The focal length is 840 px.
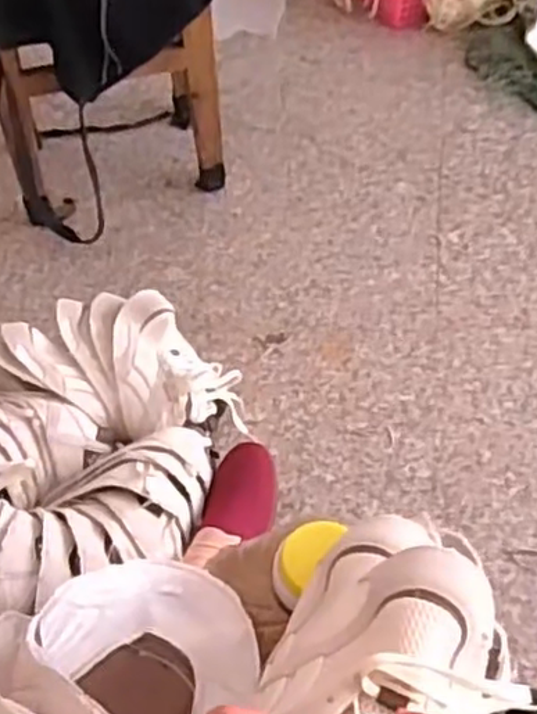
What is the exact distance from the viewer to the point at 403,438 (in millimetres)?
1075

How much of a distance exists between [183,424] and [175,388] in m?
0.043

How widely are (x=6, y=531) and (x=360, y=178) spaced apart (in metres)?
0.830

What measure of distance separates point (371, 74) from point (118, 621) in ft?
4.077

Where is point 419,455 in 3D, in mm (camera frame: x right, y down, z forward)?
(188, 125, 1058)

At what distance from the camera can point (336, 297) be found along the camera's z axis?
4.037ft

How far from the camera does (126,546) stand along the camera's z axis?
0.849 meters

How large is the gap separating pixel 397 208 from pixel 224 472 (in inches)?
23.05

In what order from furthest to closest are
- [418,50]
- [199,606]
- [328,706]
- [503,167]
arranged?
1. [418,50]
2. [503,167]
3. [199,606]
4. [328,706]

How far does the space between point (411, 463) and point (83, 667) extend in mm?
619

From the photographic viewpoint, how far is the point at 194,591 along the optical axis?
0.583 meters

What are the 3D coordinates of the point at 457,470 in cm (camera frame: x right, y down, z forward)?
(23.1, 14.2, 104.3)

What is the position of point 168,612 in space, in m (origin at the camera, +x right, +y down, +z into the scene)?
(-0.069, 0.178, 0.567)

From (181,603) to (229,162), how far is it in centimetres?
94.8

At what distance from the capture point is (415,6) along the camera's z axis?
1.592m

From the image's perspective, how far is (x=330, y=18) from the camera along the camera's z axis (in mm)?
1676

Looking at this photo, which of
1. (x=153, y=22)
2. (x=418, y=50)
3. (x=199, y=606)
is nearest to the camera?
(x=199, y=606)

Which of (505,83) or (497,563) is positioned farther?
(505,83)

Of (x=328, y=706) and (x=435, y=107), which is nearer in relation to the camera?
(x=328, y=706)

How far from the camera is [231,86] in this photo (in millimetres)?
1506

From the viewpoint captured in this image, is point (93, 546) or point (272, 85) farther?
point (272, 85)

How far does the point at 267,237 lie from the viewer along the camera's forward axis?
130.7 centimetres

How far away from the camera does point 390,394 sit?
1.120 metres
